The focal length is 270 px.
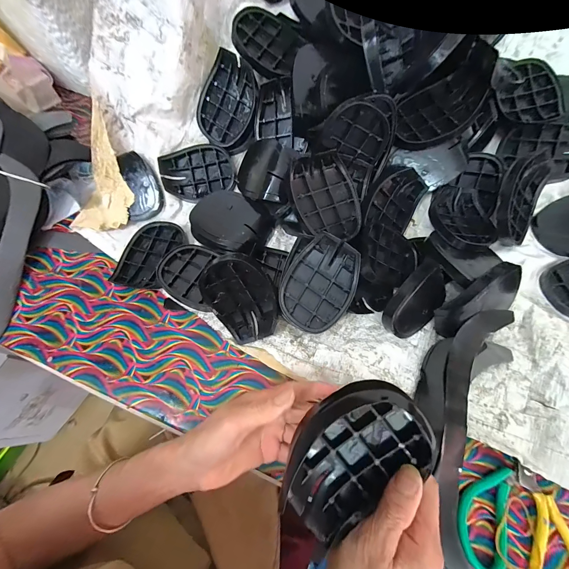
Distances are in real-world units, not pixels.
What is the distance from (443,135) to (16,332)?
26.03 inches

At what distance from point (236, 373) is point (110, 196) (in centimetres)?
35.8

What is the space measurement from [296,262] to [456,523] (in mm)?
344

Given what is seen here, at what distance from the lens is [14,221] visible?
1.366ft

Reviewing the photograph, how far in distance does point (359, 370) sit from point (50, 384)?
924 millimetres

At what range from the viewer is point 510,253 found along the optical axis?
407 mm

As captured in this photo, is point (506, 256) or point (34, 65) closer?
point (506, 256)

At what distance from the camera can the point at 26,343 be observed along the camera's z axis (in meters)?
0.37

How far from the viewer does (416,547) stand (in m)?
0.19

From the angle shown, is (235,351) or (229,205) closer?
(235,351)

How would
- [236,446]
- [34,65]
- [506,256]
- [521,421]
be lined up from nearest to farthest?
[236,446] → [521,421] → [506,256] → [34,65]

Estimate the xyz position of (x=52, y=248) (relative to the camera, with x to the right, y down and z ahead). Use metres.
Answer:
(-0.386, -0.060, 0.442)

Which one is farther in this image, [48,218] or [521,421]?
[48,218]

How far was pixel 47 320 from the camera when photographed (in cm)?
38.8

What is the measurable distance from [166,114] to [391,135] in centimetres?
36.8

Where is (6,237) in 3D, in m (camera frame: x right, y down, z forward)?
(-0.426, -0.073, 0.408)

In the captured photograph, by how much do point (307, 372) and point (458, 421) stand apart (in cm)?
18.8

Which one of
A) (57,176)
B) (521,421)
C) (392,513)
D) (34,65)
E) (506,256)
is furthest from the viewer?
(34,65)

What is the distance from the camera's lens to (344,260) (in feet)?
1.17

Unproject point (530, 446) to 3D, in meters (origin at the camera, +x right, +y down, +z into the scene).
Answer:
(0.285, 0.188, 0.308)

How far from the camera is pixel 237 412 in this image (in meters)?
0.23

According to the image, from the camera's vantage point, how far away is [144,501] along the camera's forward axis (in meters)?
0.25

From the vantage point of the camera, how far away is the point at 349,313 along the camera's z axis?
0.40m
